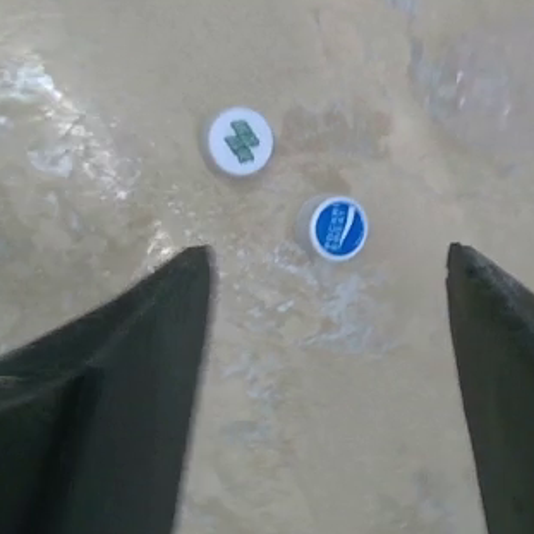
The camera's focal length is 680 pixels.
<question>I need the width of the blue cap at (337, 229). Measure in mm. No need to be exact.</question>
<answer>27</answer>
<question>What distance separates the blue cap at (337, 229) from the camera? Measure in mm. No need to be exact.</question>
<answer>303</answer>
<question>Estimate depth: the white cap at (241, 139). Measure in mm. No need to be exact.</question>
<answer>287</answer>
